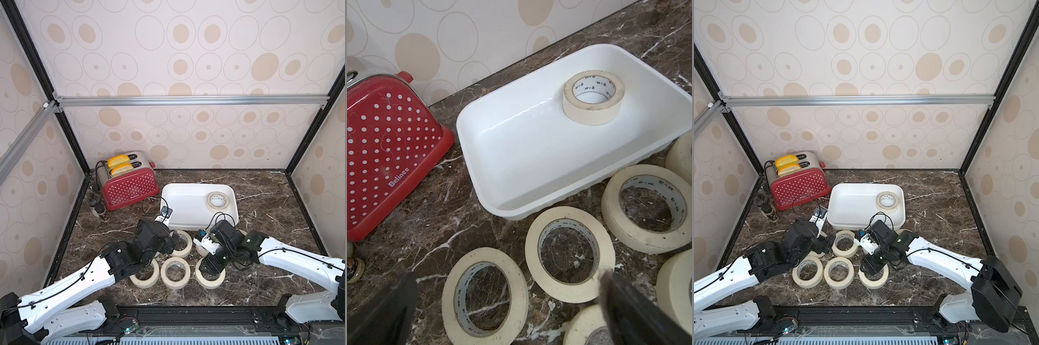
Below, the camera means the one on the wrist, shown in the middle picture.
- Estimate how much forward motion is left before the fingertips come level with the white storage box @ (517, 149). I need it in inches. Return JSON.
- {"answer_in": 12.3}
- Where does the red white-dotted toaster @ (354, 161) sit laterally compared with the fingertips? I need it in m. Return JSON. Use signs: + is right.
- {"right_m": -0.239}
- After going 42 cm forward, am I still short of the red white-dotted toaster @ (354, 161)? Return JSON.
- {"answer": false}
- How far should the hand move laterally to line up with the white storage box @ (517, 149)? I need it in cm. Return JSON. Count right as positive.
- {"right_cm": 1.9}
